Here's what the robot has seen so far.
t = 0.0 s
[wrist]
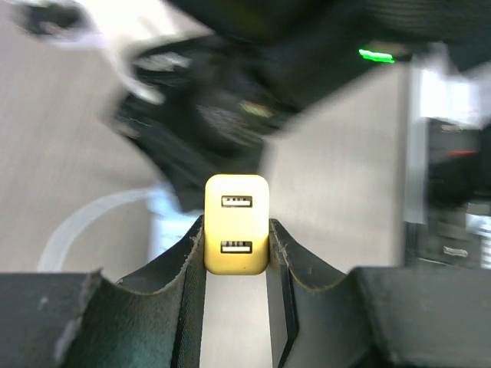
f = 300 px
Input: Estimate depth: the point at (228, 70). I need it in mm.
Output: 136 millimetres.
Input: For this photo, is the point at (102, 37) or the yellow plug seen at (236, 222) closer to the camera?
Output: The yellow plug seen at (236, 222).
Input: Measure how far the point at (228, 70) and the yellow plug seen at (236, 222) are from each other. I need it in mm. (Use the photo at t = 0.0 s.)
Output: 70 millimetres.
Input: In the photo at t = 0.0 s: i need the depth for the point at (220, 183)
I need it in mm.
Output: 119 millimetres.
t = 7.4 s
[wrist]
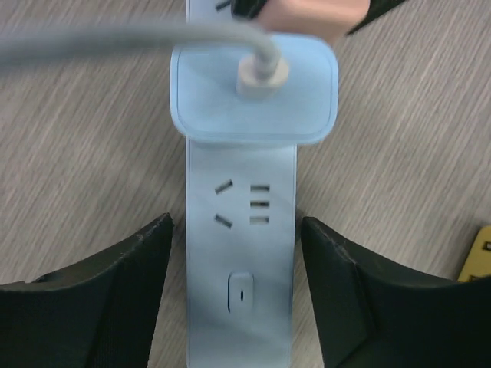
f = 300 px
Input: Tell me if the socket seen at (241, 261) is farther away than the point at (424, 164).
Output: No.
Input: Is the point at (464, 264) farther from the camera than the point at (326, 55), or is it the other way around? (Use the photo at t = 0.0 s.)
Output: The point at (464, 264).
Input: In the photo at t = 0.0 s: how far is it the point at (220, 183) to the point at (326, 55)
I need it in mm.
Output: 63 millimetres.
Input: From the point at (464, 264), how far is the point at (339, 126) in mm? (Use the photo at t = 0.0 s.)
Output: 230 millimetres.
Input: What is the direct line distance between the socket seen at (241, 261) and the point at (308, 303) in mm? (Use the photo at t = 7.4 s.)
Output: 53 millimetres.
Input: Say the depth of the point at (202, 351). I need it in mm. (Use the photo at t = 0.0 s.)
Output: 69 millimetres.
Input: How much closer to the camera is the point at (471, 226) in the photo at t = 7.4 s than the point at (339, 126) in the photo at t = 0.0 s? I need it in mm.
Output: 252 millimetres.
